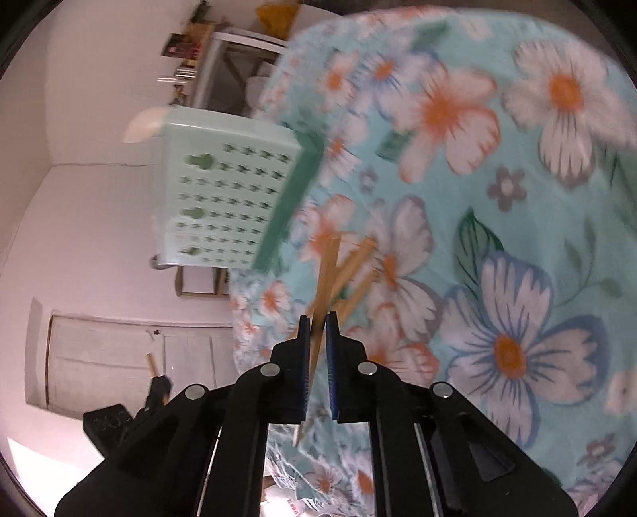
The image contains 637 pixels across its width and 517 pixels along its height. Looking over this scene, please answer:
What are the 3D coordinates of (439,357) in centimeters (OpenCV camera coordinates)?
(5.5, 4.2, 9.3)

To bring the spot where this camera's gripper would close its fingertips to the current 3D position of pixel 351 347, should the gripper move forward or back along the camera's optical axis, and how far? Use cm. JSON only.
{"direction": "back", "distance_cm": 3.4}

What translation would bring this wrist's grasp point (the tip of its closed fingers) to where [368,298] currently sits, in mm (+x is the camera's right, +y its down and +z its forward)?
(30, -16, 11)

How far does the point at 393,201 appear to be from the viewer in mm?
125

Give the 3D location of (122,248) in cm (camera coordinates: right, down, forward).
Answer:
(-165.5, -12.6, 162.6)

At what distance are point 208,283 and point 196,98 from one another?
1394 mm

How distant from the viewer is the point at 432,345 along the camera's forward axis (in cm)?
9.7

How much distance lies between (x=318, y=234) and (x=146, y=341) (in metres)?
2.007

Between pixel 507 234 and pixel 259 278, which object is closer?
pixel 507 234

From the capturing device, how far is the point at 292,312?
0.226 meters

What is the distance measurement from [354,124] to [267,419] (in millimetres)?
179

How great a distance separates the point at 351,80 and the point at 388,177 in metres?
0.098

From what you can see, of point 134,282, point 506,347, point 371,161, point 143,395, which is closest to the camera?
point 506,347

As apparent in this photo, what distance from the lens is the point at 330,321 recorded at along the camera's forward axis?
11.3 cm

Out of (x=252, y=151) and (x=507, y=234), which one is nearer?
(x=507, y=234)

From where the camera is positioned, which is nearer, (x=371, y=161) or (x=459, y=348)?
(x=459, y=348)

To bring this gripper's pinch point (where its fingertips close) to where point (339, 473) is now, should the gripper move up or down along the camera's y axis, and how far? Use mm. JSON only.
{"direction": "down", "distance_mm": 129}

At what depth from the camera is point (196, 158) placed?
0.174 meters

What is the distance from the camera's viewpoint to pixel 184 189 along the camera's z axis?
193 mm

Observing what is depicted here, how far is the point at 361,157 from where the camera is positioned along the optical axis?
0.491 ft

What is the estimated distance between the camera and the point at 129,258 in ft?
5.323

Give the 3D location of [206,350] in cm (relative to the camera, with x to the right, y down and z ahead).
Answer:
(-88.3, 71.3, 176.6)

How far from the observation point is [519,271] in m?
0.065

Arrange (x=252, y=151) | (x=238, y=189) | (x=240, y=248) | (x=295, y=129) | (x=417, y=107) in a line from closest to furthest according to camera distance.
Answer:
(x=417, y=107) → (x=252, y=151) → (x=238, y=189) → (x=295, y=129) → (x=240, y=248)

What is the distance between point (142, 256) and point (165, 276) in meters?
0.294

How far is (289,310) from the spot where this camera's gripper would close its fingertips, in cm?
10.5

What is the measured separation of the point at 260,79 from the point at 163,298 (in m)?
1.728
